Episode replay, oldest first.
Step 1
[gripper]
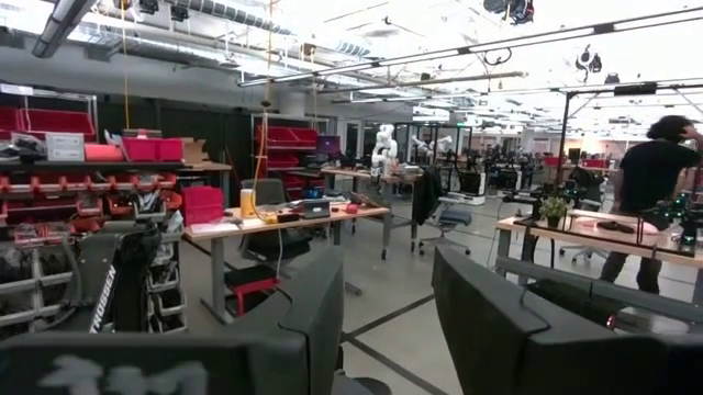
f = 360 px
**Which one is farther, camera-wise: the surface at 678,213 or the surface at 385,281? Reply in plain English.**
Comparing how far the surface at 678,213 and the surface at 385,281 are from the camera, the farther is the surface at 385,281.

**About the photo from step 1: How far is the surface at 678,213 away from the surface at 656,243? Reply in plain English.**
Measured in 3D, the distance from the surface at 678,213 to the surface at 656,243 is 0.32 metres.

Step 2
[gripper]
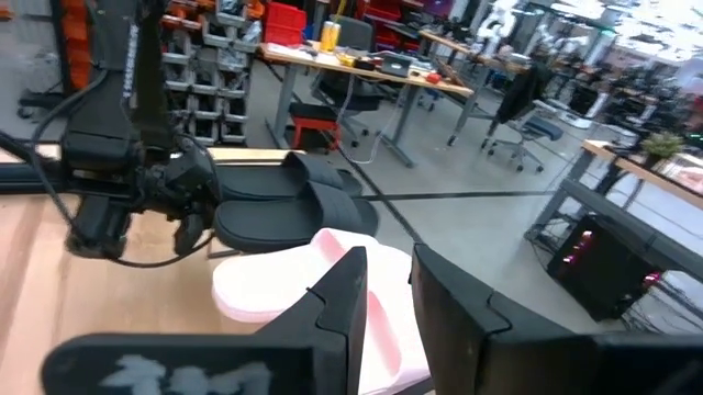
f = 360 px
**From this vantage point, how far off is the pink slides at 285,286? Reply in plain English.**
From where the picture was taken, the pink slides at 285,286 is about 0.39 metres away.

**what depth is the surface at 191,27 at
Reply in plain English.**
Measured from the camera, the surface at 191,27 is 1.95 metres away.

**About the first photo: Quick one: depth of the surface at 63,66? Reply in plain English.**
The distance from the camera to the surface at 63,66 is 4.05 metres.

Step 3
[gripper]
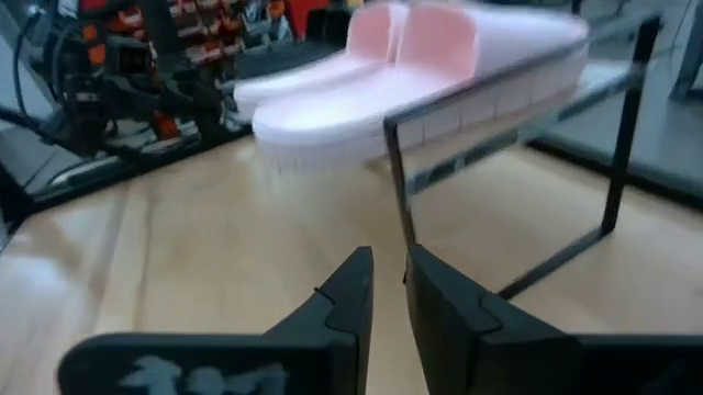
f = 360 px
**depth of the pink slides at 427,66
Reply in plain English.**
The z-distance from the camera to the pink slides at 427,66 is 0.26 metres.

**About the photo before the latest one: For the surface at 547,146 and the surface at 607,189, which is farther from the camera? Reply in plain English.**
Between the surface at 547,146 and the surface at 607,189, the more distant from the lens is the surface at 547,146.

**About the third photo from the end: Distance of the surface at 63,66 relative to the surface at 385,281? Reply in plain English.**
Measured in 3D, the distance from the surface at 385,281 to the surface at 63,66 is 4.37 metres.

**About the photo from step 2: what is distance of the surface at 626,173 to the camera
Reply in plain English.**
Measured from the camera, the surface at 626,173 is 2.52 metres away.

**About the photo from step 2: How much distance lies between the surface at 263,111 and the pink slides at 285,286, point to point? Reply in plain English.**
The surface at 263,111 and the pink slides at 285,286 sit about 3.04 metres from each other.

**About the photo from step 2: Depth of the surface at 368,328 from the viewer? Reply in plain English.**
The estimated depth of the surface at 368,328 from the camera is 0.37 metres.

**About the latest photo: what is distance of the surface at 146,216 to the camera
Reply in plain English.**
The surface at 146,216 sits 0.51 metres from the camera.

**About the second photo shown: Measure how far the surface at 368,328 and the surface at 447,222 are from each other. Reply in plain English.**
The surface at 368,328 and the surface at 447,222 are 2.40 metres apart.

